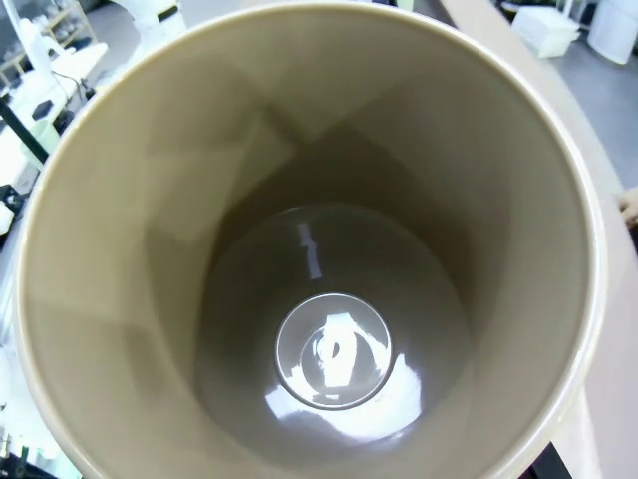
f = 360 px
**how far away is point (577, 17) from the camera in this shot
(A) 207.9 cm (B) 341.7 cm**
(A) 207.9 cm

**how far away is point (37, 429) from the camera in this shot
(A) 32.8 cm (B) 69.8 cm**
(A) 32.8 cm

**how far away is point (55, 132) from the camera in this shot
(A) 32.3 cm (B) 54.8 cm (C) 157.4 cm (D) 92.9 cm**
(B) 54.8 cm

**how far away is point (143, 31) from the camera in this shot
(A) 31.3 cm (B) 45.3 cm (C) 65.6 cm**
(C) 65.6 cm

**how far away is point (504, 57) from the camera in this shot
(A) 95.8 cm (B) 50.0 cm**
(B) 50.0 cm

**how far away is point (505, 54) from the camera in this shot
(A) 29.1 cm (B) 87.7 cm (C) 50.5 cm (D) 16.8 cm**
(C) 50.5 cm

